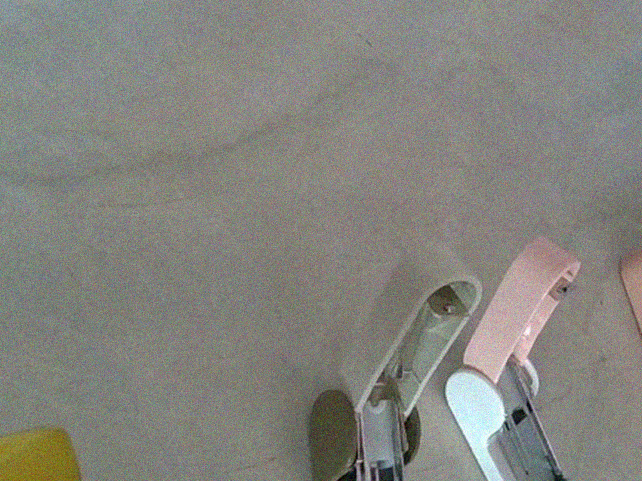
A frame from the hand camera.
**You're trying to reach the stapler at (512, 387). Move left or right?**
Right, I think.

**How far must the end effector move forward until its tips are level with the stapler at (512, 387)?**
Something like 10.9 cm.

